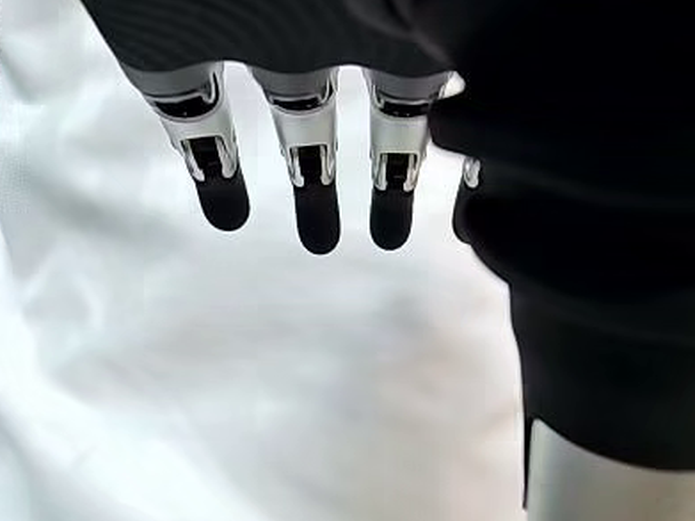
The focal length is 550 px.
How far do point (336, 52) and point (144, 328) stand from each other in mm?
209

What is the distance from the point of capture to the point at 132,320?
270mm

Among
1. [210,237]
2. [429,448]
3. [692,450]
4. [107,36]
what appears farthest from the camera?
[210,237]

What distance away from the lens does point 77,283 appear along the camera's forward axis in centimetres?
27.6

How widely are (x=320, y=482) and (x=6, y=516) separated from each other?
5.93 inches

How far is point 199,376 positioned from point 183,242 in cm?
6.3

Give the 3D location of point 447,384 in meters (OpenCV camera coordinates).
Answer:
(0.047, 0.059, 0.255)

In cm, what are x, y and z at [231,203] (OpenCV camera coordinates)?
(-3.5, -1.7, 17.6)

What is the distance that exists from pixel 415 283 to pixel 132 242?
135mm

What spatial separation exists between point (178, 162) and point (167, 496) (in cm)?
15.6

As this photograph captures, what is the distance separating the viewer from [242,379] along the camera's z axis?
0.855 ft

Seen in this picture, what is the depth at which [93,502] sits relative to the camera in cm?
25.6

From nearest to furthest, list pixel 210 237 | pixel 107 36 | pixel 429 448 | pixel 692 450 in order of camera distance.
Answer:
pixel 692 450 < pixel 107 36 < pixel 429 448 < pixel 210 237

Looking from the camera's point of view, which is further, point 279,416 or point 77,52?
point 77,52

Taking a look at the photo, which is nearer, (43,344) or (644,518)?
(644,518)

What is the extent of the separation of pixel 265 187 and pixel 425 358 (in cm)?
11.1

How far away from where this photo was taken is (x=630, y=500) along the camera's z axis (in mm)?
64

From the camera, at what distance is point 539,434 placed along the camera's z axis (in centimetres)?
7.1

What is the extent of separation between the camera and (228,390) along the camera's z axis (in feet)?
0.854

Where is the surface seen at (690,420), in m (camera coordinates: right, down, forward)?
(0.038, 0.018, 0.058)

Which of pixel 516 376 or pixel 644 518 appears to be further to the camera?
pixel 516 376

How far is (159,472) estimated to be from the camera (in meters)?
0.255

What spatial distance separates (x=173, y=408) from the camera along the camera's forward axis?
26.1 cm
